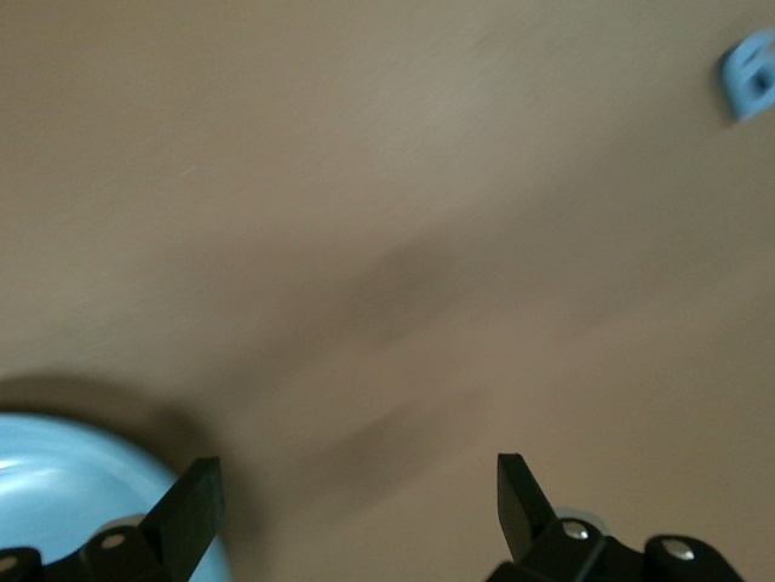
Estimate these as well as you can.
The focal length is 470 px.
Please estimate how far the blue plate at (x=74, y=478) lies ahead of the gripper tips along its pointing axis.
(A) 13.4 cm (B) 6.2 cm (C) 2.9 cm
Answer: B
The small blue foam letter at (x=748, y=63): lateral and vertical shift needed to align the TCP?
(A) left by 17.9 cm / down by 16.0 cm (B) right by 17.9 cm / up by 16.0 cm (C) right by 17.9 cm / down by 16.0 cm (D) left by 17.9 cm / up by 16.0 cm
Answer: B
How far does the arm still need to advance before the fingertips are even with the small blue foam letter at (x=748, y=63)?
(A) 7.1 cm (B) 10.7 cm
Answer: A
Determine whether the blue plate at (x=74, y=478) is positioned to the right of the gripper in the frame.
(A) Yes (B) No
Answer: B
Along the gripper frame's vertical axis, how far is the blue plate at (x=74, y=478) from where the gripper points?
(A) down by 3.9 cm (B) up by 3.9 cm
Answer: A
